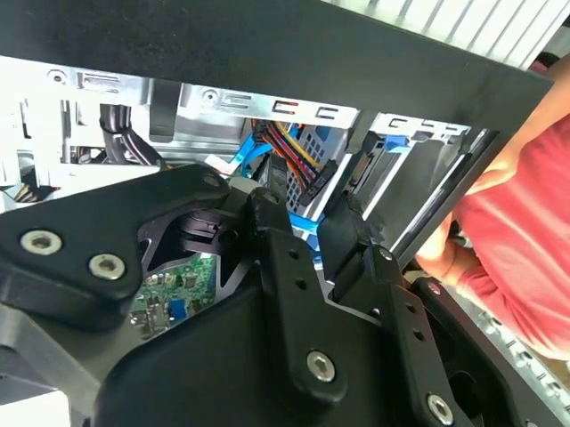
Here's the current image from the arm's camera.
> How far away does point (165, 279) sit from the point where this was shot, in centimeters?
Close to 44 centimeters.
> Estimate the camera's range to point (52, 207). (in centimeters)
7 centimeters.
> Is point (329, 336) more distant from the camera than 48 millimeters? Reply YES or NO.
YES
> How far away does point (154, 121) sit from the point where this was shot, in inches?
Point (154, 121) sits about 5 inches away.
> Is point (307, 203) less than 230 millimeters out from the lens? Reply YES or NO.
YES
